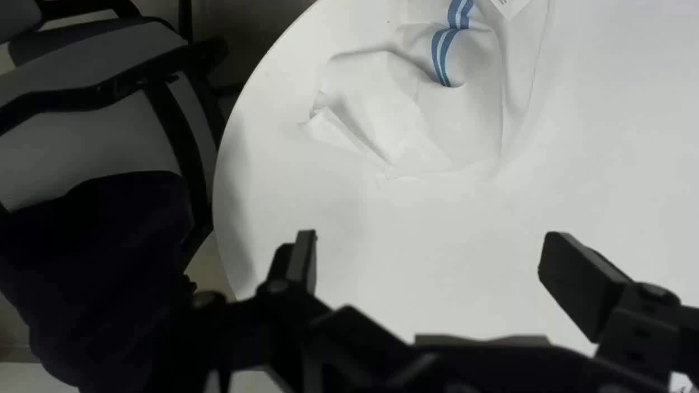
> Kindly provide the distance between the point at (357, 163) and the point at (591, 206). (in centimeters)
33 cm.
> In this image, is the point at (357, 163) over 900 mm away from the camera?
No.
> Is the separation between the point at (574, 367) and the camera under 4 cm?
No.
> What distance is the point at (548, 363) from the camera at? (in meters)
0.09 m.
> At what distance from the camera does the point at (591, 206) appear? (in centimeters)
57 cm.
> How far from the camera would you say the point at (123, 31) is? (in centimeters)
76 cm.
